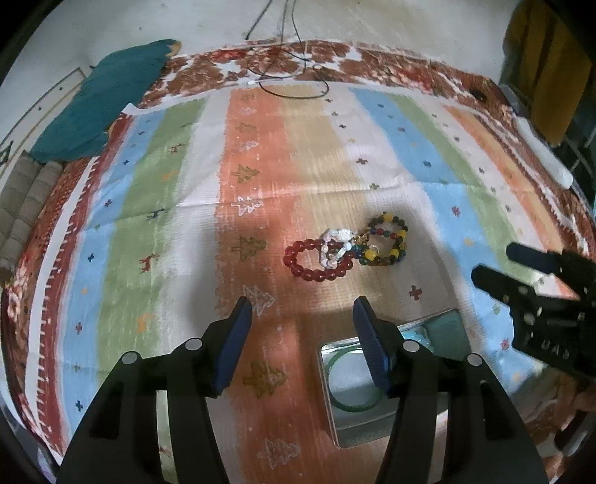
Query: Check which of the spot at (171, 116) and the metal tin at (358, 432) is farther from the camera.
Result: spot at (171, 116)
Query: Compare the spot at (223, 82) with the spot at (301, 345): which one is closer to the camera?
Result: spot at (301, 345)
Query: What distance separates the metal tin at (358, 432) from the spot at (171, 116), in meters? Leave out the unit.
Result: 0.680
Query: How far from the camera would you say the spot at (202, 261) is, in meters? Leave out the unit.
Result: 0.254
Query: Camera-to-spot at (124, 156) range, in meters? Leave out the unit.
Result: 0.362
